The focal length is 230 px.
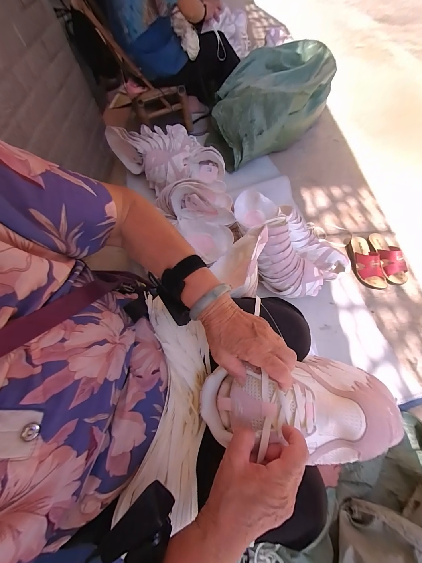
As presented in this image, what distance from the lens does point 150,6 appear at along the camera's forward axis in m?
0.905

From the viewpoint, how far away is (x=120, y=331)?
0.880 ft

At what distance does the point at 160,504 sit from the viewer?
224 mm

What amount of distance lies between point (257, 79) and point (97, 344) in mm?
1347

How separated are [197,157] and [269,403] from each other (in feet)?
3.477

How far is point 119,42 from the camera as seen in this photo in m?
1.003

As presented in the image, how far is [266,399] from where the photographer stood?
0.957 feet

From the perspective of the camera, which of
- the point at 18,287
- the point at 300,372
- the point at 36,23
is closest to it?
the point at 18,287

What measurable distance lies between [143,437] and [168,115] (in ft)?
4.922

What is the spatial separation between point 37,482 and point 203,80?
5.000 ft

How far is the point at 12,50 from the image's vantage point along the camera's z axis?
25.81 inches

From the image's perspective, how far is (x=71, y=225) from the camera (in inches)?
9.77

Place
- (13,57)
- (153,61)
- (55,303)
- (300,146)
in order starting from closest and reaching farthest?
(55,303), (13,57), (153,61), (300,146)

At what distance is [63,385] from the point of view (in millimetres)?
211

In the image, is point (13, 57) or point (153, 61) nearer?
point (13, 57)

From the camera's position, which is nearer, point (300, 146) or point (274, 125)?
point (274, 125)

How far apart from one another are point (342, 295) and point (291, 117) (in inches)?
32.94

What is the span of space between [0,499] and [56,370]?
0.305ft

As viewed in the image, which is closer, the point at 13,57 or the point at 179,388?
the point at 179,388

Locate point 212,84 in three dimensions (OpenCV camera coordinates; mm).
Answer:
(9, -1018, 1194)

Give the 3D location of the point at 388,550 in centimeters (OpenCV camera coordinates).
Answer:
(37.5, 56.8, 48.8)

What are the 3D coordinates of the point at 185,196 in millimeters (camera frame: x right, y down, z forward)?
(-92, -304, 829)

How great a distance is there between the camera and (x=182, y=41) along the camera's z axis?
3.310ft
